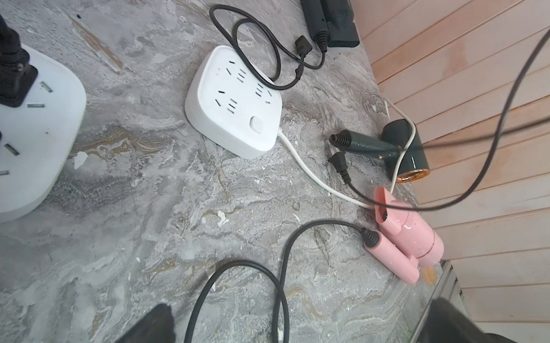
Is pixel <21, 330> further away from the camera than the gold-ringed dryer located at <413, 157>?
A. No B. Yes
A.
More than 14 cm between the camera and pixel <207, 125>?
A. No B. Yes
B.
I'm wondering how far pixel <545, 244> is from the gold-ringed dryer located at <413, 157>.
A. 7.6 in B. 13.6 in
B.
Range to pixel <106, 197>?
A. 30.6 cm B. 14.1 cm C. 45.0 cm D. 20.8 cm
D.
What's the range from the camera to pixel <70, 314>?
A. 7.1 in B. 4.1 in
A.
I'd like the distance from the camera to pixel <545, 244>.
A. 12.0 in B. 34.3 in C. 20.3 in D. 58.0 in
C.
